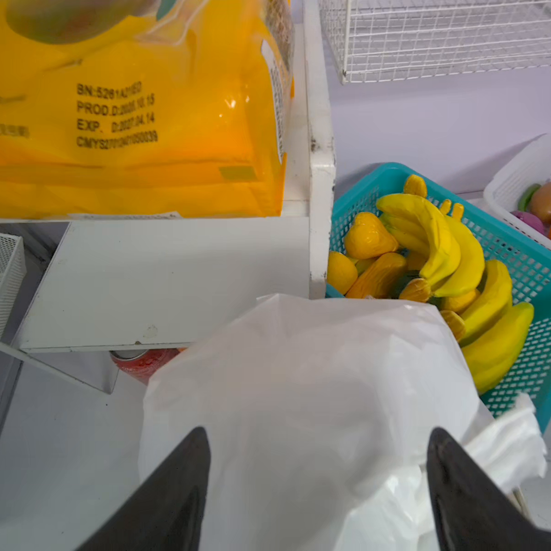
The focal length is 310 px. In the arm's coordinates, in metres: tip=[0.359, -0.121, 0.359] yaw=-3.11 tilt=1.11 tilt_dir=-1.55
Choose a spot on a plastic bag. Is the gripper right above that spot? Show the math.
Plastic bag: pixel (77, 106)
Spot straight below the gripper: (313, 502)
Offset right in the image ≈ -0.079 m
Offset up in the image ≈ 0.087 m
Image right, in the arm's axes = (cos(yaw), sin(yaw)) = (cos(-3.11), sin(-3.11)) = (-1.000, -0.032)
Image up, in the arm's axes = (-sin(yaw), cos(yaw)) = (0.032, -1.000)
Move = offset right · image right + offset up · image up = -0.079 · (-1.000, -0.032) + 0.087 · (0.032, -1.000) = (0.082, -0.084) m
Target = tip + move = (0.359, -0.121) + (0.082, -0.084) = (0.441, -0.205) m
Distance to move = √(0.082² + (-0.084)²) = 0.117 m
Lined up (within 0.02 m)? 0.117 ≥ 0.02, so no
